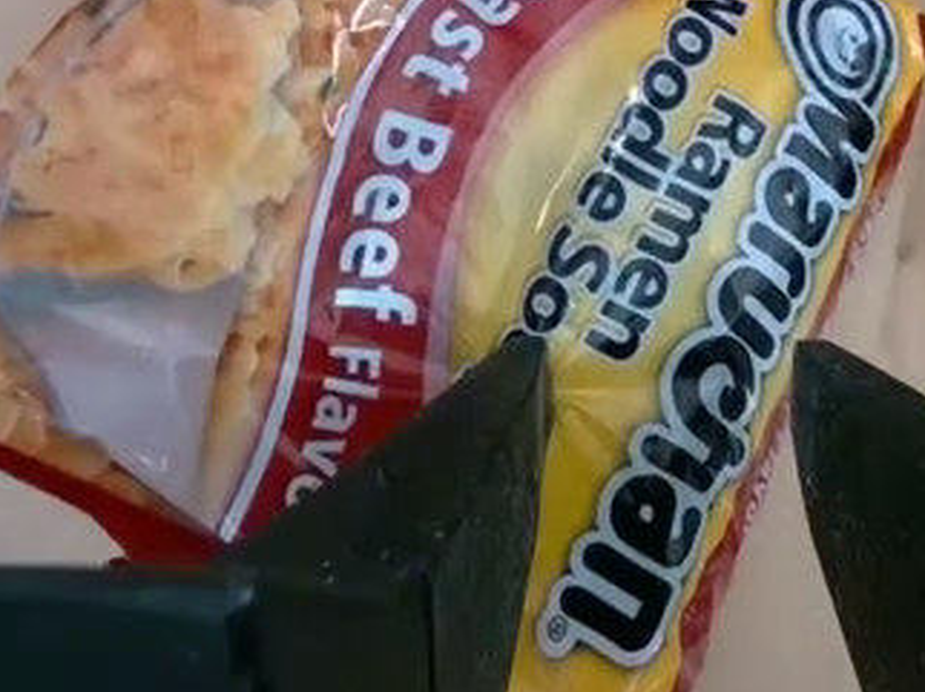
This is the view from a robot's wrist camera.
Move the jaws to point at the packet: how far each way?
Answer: 24 mm to the left, then 29 mm up
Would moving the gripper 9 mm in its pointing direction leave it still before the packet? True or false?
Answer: true
